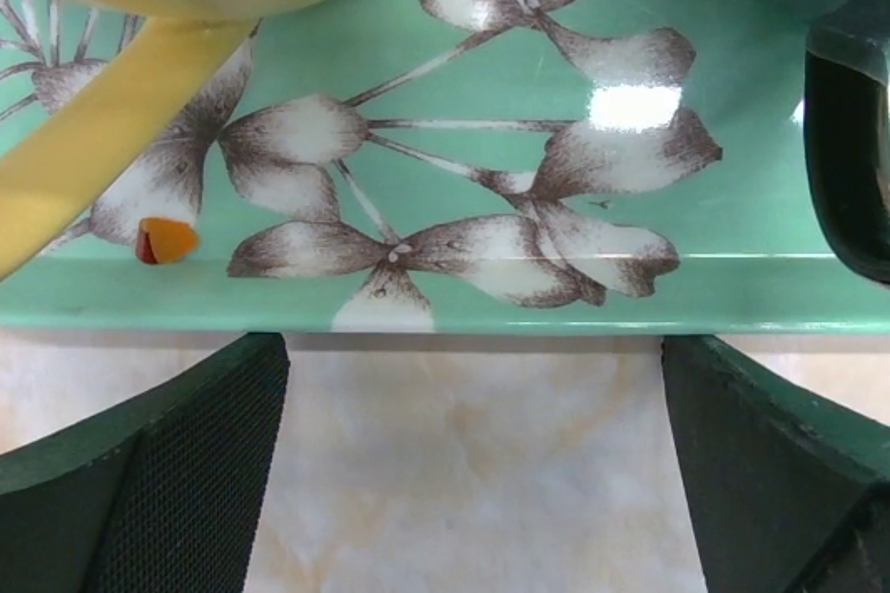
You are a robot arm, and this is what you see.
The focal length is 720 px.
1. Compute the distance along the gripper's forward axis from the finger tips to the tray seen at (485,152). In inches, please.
Around 1.1 in
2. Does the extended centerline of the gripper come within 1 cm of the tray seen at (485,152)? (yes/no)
No
